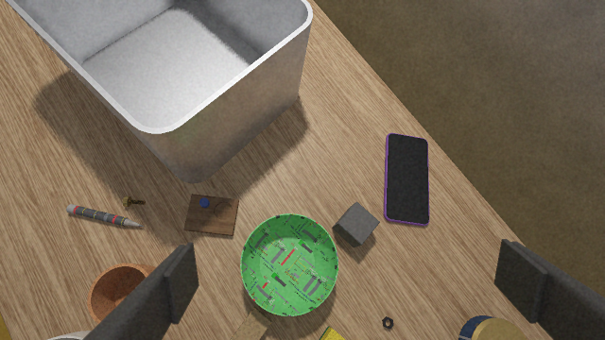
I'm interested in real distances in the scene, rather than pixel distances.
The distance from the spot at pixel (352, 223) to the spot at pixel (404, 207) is 10.2 centimetres.
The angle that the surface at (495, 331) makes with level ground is 0 deg.
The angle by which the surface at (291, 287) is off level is 1 deg.
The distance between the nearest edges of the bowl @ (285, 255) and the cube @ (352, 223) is 2.2 centimetres.
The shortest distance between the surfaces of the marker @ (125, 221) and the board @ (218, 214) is 5.3 centimetres.
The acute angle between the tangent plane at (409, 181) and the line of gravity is 90 deg.
